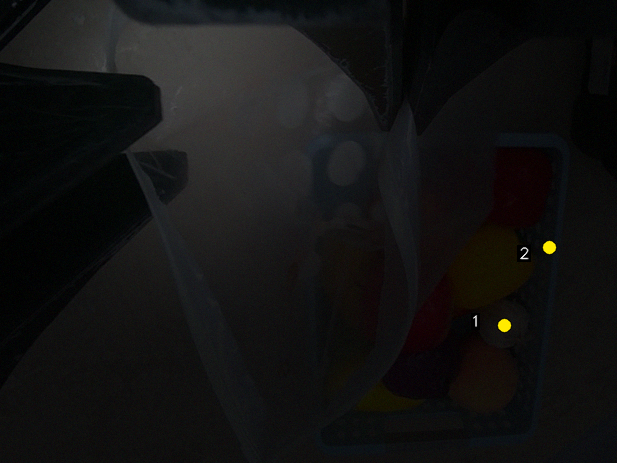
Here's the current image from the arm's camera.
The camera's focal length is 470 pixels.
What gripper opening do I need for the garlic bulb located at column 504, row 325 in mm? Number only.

48

